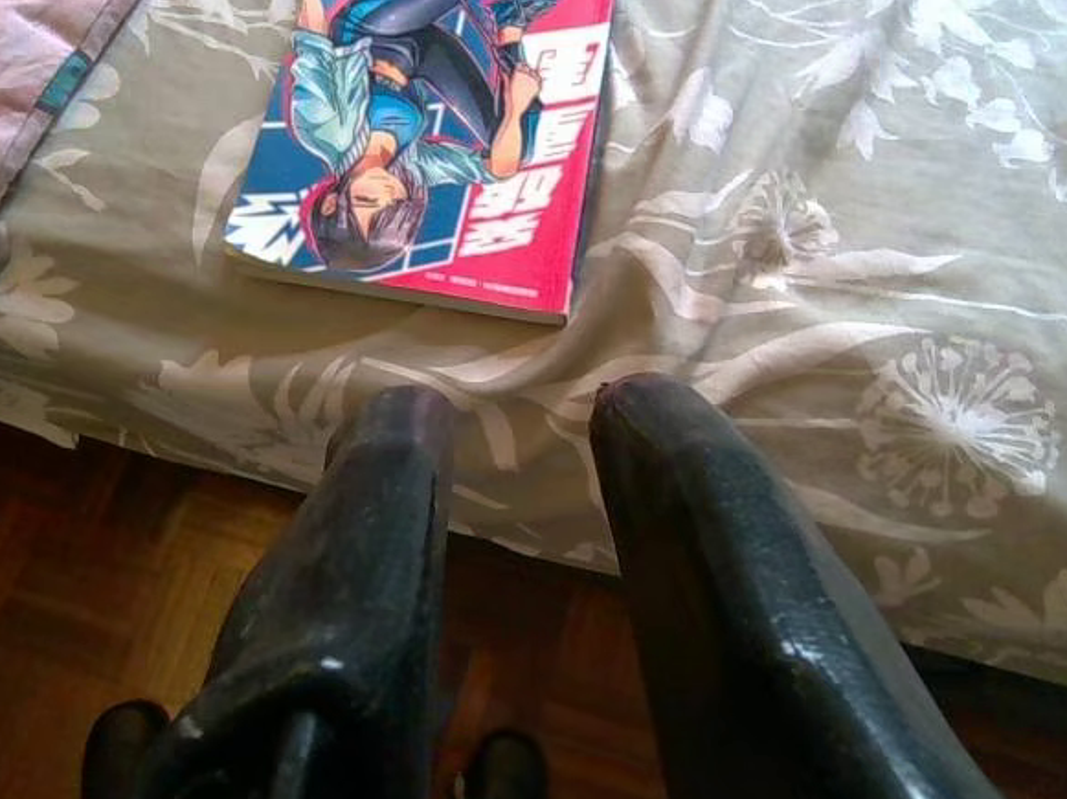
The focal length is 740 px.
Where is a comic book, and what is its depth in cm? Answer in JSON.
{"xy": [421, 162], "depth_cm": 32.7}
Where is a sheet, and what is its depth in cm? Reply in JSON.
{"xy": [838, 241], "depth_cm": 34.0}
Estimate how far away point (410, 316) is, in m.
0.318
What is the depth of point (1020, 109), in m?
0.371
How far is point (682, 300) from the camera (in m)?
0.324
